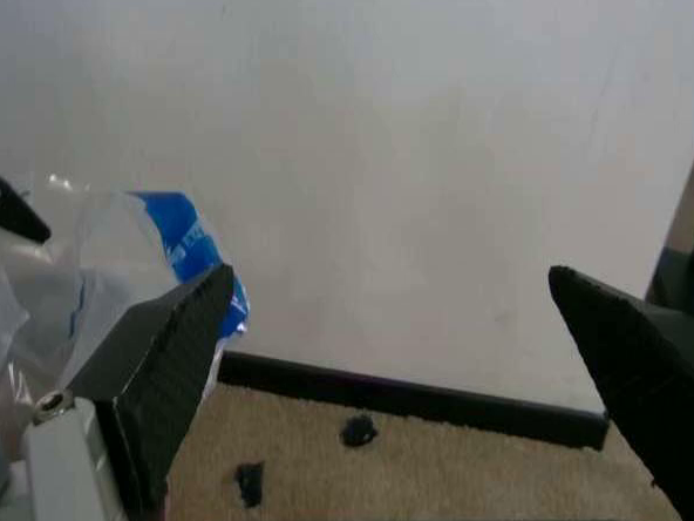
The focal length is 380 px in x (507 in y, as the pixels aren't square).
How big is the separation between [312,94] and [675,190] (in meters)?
0.454

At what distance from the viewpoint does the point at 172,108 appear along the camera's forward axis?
51.1cm

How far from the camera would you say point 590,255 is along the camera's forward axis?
1.645 ft

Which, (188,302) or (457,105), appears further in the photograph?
(457,105)

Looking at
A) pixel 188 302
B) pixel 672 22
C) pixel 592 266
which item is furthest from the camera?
pixel 592 266

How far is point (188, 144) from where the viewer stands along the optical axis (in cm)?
52.5

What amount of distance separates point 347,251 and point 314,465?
0.237 m

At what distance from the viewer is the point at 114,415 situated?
0.212ft

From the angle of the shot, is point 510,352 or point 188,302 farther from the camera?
point 510,352

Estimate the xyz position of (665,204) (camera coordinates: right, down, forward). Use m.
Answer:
(0.393, -0.051, 0.468)

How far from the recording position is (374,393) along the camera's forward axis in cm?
61.7

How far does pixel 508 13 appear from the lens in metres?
0.425

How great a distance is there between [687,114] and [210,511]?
0.681 m

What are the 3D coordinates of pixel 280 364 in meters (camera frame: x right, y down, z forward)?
(-0.109, 0.127, 0.626)

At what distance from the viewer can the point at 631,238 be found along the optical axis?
0.488 meters

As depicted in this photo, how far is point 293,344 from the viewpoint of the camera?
61.3cm

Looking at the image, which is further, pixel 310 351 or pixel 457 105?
pixel 310 351

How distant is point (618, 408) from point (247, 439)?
1.837 ft

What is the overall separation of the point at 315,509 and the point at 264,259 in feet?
0.884

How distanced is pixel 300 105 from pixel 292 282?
19.4 centimetres

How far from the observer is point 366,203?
519 millimetres

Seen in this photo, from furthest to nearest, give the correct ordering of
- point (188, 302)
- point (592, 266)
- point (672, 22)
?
point (592, 266), point (672, 22), point (188, 302)

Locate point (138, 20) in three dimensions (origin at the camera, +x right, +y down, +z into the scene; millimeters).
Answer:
(-260, -224, 480)
